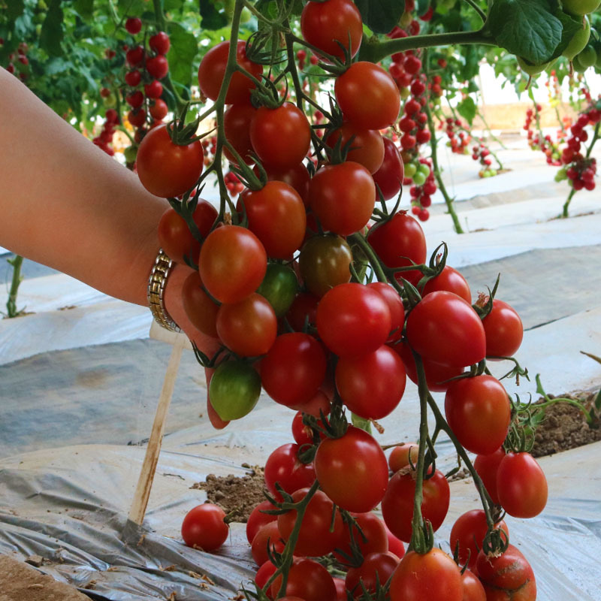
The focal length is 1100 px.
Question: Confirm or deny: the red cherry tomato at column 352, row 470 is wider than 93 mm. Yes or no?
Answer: no

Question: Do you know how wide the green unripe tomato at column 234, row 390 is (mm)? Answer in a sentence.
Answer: The estimated width of the green unripe tomato at column 234, row 390 is 28 mm.

